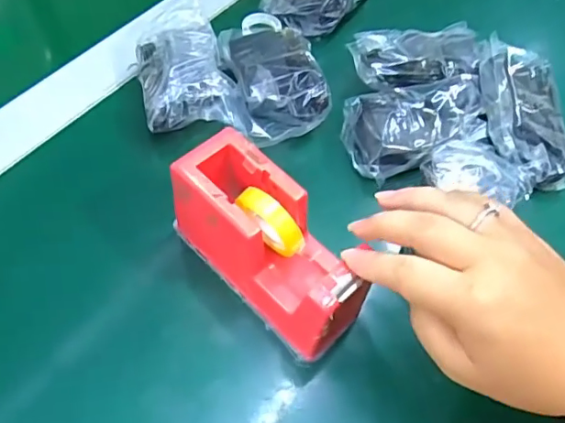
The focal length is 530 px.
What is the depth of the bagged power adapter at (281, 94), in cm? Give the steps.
Opposite edges: (254, 28), (295, 137)
True span: about 9.3 cm
Apparent span = sqrt((295 - 254)^2 + (137 - 28)^2) = 116 px
Distance = focal length * true span / apparent span = 530 * 9.3 / 116 = 42.5 cm
